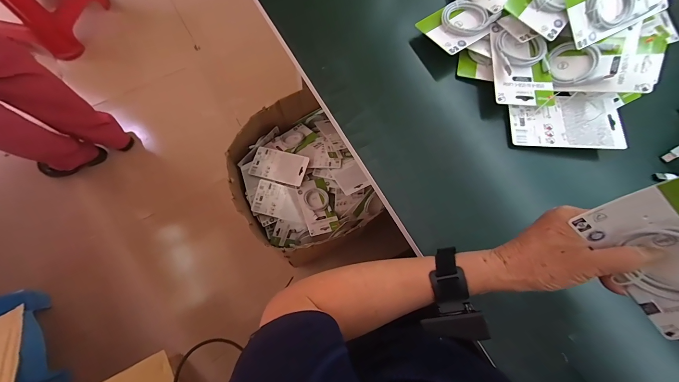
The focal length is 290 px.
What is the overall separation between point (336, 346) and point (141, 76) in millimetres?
1838

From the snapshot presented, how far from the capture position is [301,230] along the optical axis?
0.902 m

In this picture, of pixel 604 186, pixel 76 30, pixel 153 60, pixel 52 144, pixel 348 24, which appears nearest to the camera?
pixel 604 186

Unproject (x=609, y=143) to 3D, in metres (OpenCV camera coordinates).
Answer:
(0.417, -0.074, 0.452)

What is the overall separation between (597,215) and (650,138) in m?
0.442

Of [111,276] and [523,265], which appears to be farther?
[111,276]

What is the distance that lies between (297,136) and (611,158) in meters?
0.790

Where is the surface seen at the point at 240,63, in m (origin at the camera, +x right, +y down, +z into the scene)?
(-0.548, -0.701, 1.611)

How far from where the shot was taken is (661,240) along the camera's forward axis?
0.250 m

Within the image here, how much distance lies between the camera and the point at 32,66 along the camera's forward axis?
85.2cm

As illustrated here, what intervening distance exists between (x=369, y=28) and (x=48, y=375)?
1487 mm

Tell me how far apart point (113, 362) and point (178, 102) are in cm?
131.1

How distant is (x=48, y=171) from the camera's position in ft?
3.798

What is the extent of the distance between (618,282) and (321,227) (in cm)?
67.7

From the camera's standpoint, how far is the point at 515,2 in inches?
18.79

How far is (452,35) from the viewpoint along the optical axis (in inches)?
19.84

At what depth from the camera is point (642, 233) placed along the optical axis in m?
0.256

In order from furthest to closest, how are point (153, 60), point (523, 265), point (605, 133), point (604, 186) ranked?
point (153, 60) > point (604, 186) > point (605, 133) > point (523, 265)

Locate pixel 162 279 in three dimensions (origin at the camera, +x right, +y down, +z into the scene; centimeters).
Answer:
(-70.0, 35.2, 115.8)

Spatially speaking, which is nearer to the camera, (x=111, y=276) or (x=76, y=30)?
(x=111, y=276)

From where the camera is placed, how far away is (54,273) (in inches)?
40.13

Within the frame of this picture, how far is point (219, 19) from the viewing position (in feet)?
4.788

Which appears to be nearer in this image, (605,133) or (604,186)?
(605,133)
